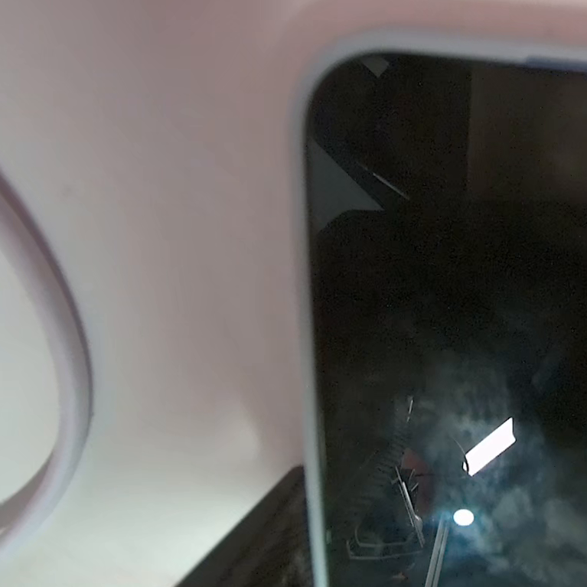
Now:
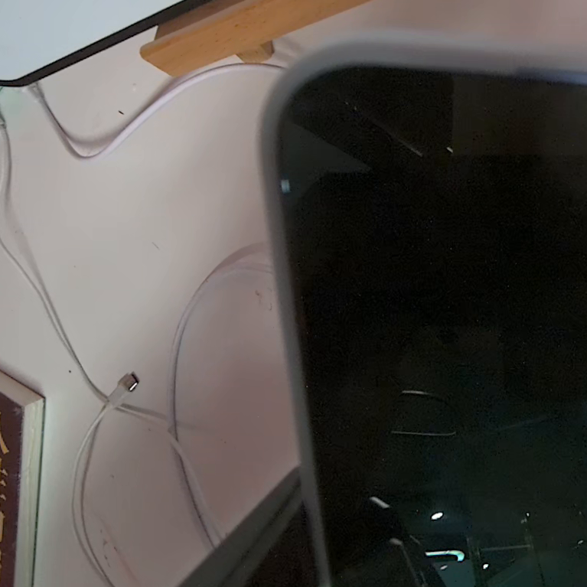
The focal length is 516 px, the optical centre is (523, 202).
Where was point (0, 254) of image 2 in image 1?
out of view
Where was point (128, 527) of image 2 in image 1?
out of view
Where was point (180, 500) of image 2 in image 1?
out of view
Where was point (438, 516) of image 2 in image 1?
moved
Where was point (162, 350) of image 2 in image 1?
out of view
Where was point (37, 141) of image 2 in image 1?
out of view
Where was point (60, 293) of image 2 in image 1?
out of view
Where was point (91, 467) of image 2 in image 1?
out of view
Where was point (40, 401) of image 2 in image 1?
out of view
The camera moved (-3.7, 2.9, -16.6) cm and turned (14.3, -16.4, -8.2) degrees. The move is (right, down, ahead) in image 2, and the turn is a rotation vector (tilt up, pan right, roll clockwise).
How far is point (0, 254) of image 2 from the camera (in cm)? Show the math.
In image 1: out of view, so can't triangulate
Depth ≈ 40.7 cm
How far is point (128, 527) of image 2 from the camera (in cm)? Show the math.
In image 1: out of view, so can't triangulate
Depth ≈ 37.8 cm
